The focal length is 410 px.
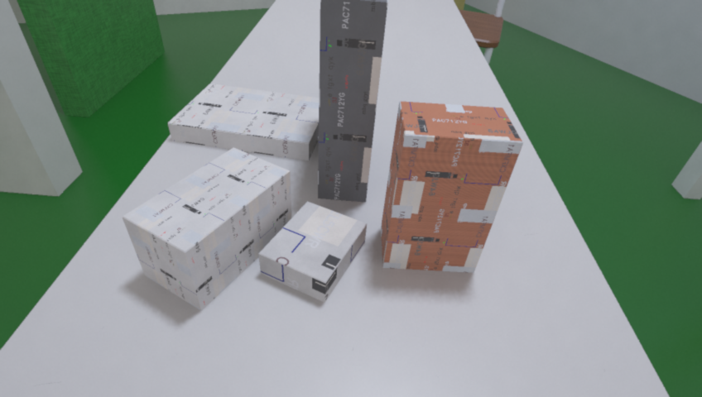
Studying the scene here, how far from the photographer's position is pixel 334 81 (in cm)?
39.5

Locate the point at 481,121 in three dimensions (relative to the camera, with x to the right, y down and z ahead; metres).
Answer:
(0.108, -0.064, 0.338)

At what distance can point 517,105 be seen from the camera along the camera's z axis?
2.239 meters

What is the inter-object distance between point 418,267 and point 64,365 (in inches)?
12.11

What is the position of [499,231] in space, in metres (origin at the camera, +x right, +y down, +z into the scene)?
(0.168, 0.038, 0.463)

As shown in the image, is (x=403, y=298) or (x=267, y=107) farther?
(x=267, y=107)

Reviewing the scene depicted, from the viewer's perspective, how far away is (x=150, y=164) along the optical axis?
0.522 meters

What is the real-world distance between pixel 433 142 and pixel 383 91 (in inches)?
17.44

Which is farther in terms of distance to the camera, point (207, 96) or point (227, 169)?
point (207, 96)

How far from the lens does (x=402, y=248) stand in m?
0.392

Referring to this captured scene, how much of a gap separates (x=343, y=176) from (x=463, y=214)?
0.155 m

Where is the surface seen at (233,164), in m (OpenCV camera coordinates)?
(-0.116, -0.034, 0.404)

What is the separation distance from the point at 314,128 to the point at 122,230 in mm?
265

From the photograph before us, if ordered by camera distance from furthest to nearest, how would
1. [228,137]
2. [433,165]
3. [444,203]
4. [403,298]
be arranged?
[228,137] → [403,298] → [444,203] → [433,165]

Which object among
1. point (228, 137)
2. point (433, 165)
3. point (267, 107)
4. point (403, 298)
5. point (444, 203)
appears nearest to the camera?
point (433, 165)

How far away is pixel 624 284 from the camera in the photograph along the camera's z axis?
4.192 ft

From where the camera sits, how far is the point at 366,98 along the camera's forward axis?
0.404 m

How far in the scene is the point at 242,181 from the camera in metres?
0.383

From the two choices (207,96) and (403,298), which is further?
(207,96)

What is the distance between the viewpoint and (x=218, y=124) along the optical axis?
0.555 meters

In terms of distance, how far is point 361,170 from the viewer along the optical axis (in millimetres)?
459

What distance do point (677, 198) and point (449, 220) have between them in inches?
70.19

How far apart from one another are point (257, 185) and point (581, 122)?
86.56 inches
